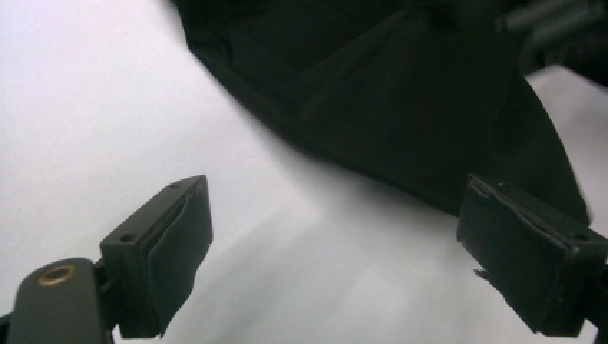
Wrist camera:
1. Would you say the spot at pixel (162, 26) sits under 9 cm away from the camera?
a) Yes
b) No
b)
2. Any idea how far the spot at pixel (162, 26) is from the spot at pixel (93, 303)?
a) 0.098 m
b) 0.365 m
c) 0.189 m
c)
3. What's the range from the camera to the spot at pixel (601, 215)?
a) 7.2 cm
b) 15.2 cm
b)
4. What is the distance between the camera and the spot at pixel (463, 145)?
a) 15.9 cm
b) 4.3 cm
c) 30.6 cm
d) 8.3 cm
a)
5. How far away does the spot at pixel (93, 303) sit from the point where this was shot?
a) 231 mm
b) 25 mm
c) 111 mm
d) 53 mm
d)
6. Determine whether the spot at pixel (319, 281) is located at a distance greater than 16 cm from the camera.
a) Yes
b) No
b)
